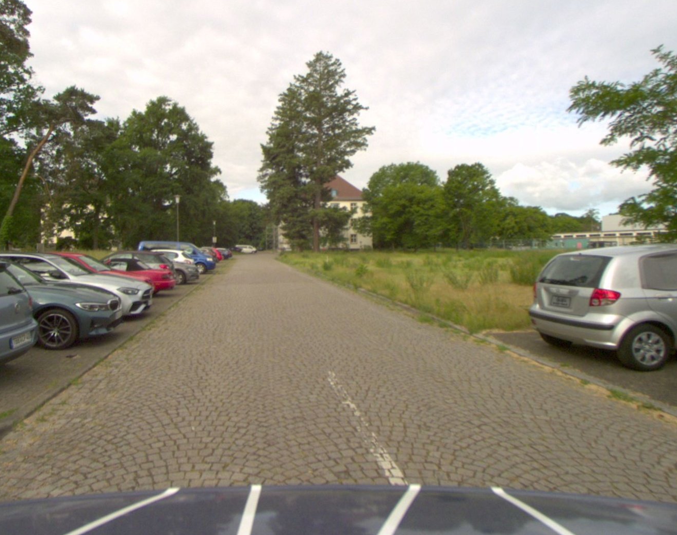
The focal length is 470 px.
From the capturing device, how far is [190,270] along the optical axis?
1924 cm

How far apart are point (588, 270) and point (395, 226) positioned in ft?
225

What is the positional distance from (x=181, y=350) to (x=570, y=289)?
235 inches

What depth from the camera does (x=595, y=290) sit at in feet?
22.9

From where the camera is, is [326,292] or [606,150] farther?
[326,292]

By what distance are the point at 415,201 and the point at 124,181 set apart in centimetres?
4613

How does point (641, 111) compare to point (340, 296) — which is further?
point (340, 296)

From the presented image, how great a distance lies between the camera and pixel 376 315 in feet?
38.9

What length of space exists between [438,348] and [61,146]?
5366cm

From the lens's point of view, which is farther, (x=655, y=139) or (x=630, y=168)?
(x=655, y=139)

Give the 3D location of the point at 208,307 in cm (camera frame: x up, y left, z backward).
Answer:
(-110, 369, -1263)

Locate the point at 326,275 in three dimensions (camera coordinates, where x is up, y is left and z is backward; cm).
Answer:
(-42, 92, -2513)

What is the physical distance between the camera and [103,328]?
274 inches

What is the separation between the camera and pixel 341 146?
65990mm

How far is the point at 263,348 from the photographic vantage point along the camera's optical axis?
25.5ft

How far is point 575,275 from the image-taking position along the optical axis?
7292 millimetres

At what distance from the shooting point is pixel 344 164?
65.3 m

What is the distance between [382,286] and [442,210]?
44553 millimetres

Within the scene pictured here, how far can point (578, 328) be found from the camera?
6520mm

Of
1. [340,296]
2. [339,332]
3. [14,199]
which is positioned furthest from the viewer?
[14,199]

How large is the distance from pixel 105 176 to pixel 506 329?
62927 mm

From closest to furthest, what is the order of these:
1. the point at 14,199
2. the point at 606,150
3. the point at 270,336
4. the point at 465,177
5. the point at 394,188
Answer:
the point at 270,336
the point at 606,150
the point at 14,199
the point at 465,177
the point at 394,188

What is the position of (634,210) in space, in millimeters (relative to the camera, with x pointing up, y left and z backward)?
(1221, -6019, -11082)
